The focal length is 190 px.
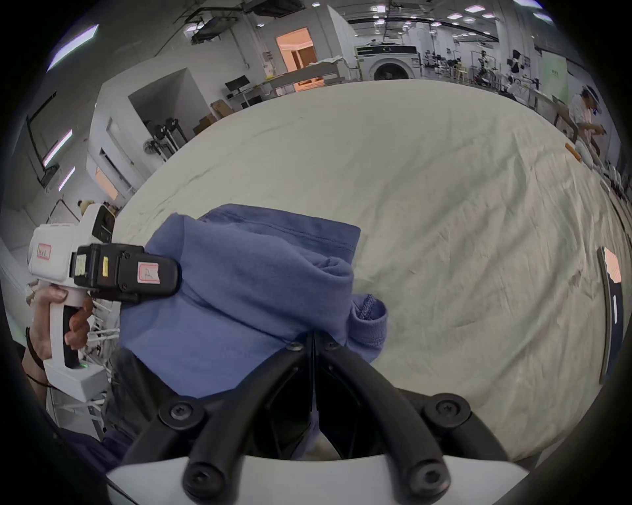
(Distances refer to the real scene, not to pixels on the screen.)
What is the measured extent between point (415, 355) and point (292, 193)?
17.8 cm

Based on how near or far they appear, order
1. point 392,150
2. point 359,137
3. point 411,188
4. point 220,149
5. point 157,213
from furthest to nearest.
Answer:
point 220,149
point 157,213
point 359,137
point 392,150
point 411,188

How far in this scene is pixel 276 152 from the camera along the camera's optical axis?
0.874ft

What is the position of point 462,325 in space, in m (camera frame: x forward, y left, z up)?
(0.082, -0.085, -0.043)

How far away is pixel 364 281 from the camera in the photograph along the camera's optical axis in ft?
0.393

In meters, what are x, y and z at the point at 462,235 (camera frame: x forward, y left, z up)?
(0.110, -0.107, 0.013)

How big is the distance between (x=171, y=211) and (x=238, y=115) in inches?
33.80

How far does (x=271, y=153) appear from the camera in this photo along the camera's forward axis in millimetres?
270

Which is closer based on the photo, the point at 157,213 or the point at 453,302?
the point at 453,302

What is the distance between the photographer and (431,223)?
0.124 m

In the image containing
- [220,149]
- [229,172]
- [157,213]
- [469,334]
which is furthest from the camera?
[220,149]

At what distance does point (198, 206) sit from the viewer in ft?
0.814

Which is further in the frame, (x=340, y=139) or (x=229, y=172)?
(x=229, y=172)

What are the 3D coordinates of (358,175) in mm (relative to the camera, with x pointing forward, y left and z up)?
(177, -43, 79)

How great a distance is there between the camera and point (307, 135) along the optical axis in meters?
0.273

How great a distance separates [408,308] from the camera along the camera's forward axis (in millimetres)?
100

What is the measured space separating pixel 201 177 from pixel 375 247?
0.376 m

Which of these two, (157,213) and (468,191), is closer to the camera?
(468,191)

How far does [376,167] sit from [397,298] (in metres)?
0.138

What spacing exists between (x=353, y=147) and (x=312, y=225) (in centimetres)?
14.4

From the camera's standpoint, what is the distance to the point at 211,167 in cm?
33.7

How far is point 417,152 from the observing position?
176 mm

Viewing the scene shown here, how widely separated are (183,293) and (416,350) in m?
0.195
